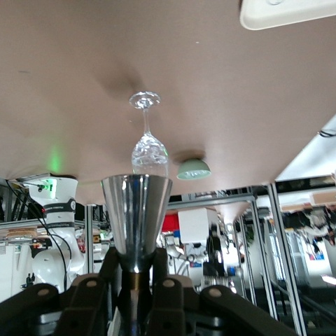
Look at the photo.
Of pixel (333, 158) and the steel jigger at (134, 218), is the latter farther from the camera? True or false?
false
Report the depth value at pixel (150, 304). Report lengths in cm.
That's 13.5 cm.
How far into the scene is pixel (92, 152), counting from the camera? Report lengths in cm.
About 87.5 cm.
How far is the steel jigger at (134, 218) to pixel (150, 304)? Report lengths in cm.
My estimate is 4.4 cm.
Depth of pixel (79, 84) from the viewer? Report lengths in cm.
Pixel (79, 84) sits about 52.5 cm away.
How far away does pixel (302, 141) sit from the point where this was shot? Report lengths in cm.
About 98.5 cm.
